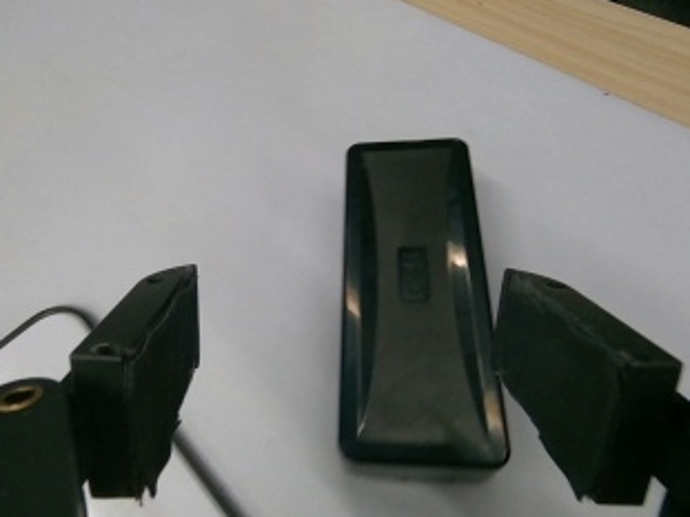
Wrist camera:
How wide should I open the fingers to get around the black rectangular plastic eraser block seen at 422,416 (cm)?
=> 4.8 cm
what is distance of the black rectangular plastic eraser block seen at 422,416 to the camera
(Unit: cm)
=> 14.6 cm
